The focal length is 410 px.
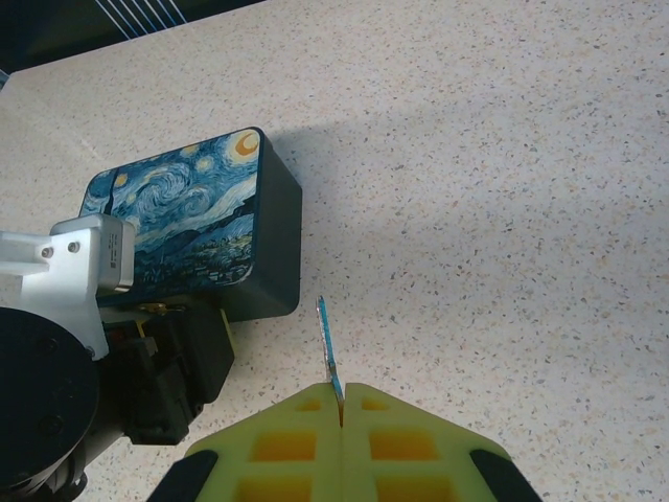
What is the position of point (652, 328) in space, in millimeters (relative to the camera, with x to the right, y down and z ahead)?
(182, 42, 233)

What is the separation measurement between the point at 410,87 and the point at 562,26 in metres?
0.13

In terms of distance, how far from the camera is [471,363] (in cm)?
25.8

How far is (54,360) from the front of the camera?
13.4cm

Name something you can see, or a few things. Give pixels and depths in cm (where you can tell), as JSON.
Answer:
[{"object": "box", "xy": [183, 225], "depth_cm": 29.1}, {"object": "key", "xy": [327, 340]}]

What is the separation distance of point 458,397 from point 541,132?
20.7 centimetres

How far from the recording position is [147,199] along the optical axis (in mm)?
316

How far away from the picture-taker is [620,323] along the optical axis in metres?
0.24

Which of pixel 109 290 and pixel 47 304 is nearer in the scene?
pixel 47 304

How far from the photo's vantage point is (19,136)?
600mm

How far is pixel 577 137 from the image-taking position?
0.30 m

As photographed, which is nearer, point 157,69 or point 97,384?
point 97,384

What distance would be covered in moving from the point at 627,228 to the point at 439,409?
16.7 centimetres

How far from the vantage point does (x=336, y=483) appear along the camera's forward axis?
0.186ft

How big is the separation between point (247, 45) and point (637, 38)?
0.39 meters

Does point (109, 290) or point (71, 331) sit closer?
point (71, 331)

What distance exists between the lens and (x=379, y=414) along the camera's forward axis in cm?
7.5

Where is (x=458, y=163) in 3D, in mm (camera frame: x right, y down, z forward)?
(96, -72, 322)
